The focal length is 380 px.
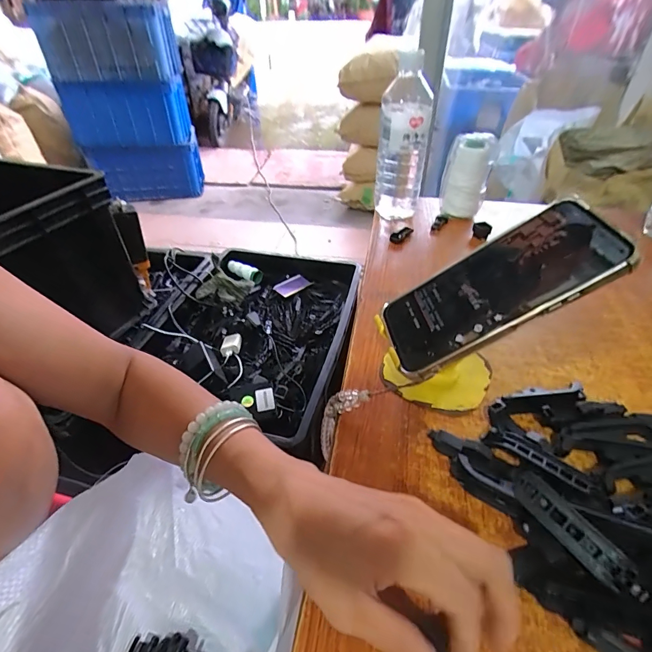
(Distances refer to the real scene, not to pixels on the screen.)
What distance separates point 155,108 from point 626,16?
1970 millimetres

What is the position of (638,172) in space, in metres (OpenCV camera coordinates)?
(0.709, -0.347, 0.852)

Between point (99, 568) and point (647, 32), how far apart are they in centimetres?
185.1

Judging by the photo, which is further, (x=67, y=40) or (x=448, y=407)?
(x=67, y=40)

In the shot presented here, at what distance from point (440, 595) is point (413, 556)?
0.068 ft

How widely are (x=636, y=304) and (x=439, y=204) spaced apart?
11.70 inches

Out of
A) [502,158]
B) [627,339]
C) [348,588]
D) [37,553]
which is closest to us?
[348,588]

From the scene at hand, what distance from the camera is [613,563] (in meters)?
0.196

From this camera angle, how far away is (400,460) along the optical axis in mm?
279

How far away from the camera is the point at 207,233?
1.890 meters

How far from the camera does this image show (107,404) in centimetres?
29.5

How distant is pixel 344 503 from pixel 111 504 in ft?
0.659

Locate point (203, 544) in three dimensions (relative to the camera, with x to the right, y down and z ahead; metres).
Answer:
(-0.114, 0.205, 0.353)

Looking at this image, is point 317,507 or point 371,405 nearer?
point 317,507

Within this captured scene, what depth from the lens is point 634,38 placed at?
1175 millimetres

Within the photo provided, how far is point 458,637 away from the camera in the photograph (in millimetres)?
172

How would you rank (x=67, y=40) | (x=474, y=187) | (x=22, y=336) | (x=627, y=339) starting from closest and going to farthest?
(x=22, y=336), (x=627, y=339), (x=474, y=187), (x=67, y=40)

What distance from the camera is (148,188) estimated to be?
217.2 cm

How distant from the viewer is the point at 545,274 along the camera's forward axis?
0.261 m

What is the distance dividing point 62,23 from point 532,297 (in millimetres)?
2542

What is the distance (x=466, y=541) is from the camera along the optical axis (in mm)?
182

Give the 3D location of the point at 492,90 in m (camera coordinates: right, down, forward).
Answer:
(0.758, -1.071, 1.712)
